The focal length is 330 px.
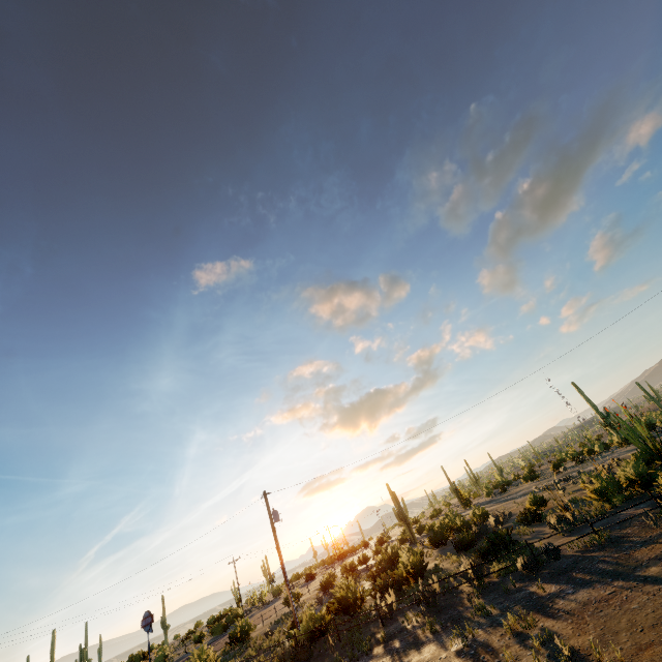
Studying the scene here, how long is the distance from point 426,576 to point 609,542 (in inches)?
443

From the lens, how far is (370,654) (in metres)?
13.1

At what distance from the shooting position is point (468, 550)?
23719mm

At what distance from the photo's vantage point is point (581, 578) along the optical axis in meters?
11.1

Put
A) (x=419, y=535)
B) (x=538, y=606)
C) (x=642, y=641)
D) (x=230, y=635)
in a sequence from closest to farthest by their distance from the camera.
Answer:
(x=642, y=641) < (x=538, y=606) < (x=230, y=635) < (x=419, y=535)

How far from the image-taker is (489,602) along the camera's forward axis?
42.1ft

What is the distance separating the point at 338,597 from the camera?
66.7ft

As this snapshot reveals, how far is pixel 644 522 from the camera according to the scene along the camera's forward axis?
13.7m

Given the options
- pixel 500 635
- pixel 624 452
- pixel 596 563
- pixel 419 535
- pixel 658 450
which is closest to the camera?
pixel 500 635

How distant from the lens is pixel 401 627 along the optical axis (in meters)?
14.6

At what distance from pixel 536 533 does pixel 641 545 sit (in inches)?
406

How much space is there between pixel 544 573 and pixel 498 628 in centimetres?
436

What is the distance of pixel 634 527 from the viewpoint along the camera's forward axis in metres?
13.8

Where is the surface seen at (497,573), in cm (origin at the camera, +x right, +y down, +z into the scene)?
(772, 1128, 1540)

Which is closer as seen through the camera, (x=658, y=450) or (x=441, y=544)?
(x=658, y=450)

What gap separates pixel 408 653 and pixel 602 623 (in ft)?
22.1

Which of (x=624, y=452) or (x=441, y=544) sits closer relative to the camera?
(x=441, y=544)

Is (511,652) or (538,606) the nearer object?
(511,652)

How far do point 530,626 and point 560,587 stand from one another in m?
3.00

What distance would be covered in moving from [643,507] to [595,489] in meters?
2.76

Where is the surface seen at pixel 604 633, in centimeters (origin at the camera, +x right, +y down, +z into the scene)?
(638, 706, 772)

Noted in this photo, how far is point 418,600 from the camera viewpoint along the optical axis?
1670cm

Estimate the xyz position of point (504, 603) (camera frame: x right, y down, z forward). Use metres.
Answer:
(6.35, 9.98, 12.12)
